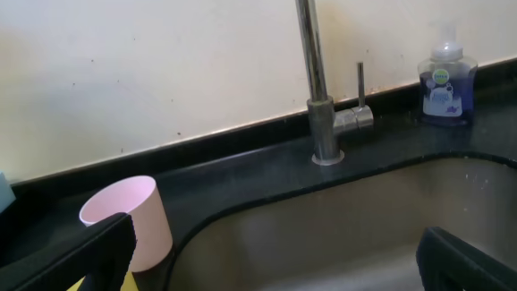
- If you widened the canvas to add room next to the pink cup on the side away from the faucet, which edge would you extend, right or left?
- Left.
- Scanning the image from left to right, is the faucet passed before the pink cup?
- No.
